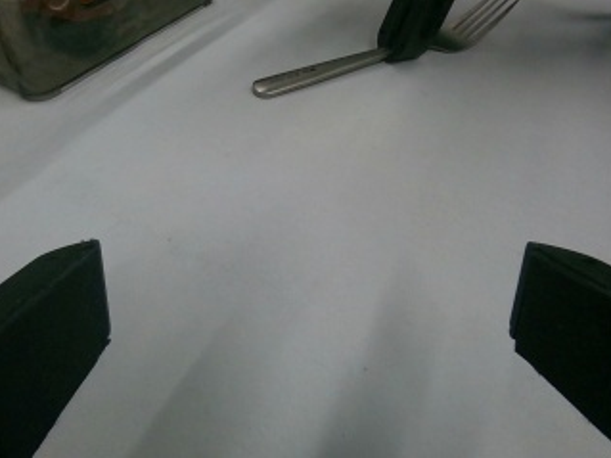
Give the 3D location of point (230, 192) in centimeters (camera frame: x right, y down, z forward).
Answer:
(-3.1, -1.5, 17.1)

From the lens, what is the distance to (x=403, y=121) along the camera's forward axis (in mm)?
220

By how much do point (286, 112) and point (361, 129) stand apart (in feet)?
0.127

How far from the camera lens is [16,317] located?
59 mm

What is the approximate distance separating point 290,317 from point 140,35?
0.184m

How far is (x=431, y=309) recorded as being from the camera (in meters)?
0.151

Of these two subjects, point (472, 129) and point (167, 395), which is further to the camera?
point (472, 129)

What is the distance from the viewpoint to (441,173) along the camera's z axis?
0.651 ft

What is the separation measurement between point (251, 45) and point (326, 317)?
181mm

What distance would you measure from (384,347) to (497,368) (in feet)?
0.123

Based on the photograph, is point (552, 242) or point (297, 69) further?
point (297, 69)

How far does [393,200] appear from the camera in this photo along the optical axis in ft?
0.601

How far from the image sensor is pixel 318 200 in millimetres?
176

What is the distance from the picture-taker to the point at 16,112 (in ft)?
0.596

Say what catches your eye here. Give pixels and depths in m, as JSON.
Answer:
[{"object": "fork", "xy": [364, 62], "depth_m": 0.247}]

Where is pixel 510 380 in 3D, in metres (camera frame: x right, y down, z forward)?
(0.066, 0.049, 0.139)

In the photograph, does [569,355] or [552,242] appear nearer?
[569,355]

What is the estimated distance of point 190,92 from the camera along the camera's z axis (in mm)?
210
